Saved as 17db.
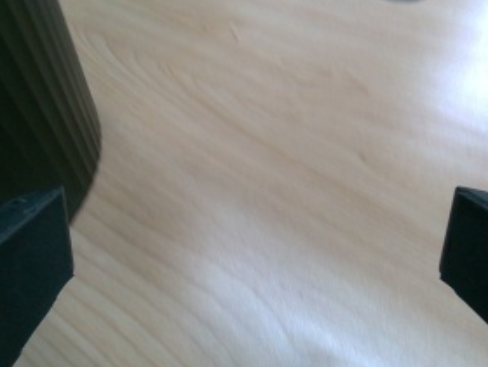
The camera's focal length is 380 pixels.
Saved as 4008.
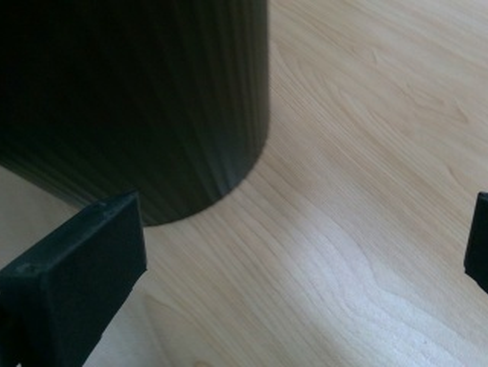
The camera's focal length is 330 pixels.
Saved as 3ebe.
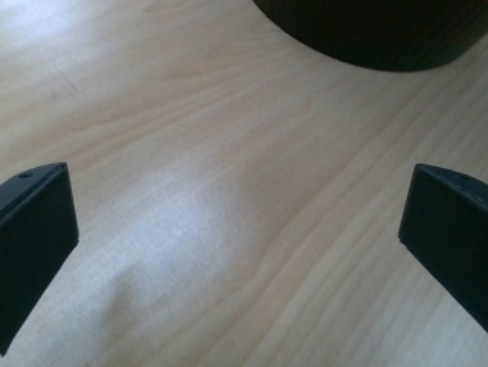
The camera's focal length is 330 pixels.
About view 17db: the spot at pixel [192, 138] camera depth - 22 centimetres
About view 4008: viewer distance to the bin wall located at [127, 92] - 14 centimetres
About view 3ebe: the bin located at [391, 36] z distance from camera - 20 centimetres
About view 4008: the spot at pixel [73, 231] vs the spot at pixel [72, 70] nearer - The spot at pixel [73, 231]
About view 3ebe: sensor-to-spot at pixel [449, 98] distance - 23 centimetres
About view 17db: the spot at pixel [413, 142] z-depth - 22 centimetres
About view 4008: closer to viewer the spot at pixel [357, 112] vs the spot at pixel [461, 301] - The spot at pixel [461, 301]
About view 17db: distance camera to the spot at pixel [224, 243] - 19 centimetres
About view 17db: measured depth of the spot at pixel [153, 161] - 22 centimetres
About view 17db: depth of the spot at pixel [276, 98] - 24 centimetres
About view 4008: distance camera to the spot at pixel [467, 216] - 23 centimetres
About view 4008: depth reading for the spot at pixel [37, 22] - 11 centimetres
